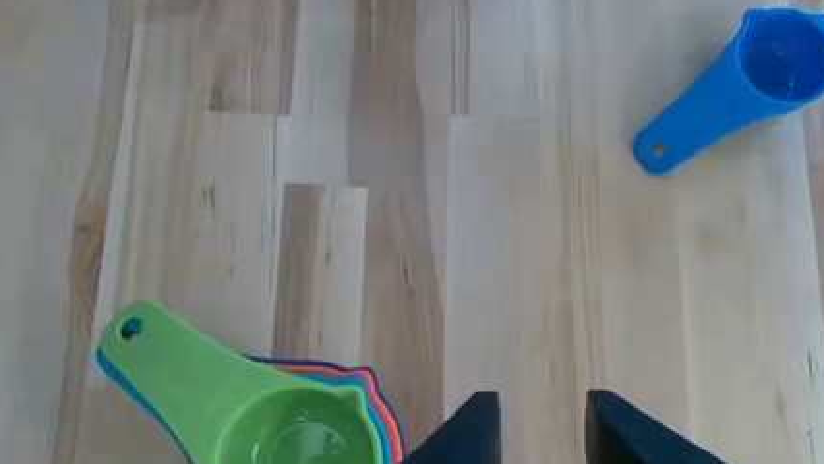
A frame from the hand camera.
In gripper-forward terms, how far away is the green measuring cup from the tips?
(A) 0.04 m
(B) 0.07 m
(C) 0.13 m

C

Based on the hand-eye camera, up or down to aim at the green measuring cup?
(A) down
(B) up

A

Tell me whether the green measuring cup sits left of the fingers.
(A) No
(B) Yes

B

